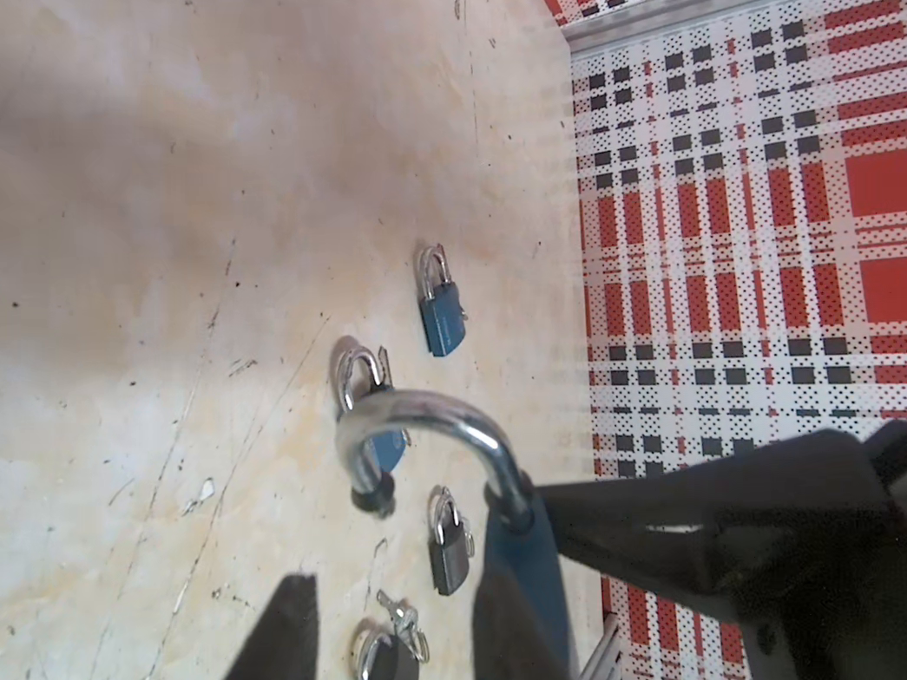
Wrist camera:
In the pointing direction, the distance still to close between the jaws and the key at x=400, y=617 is 0.143 meters.
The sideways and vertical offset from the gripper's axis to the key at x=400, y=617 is 0.006 meters right and 0.209 meters down.
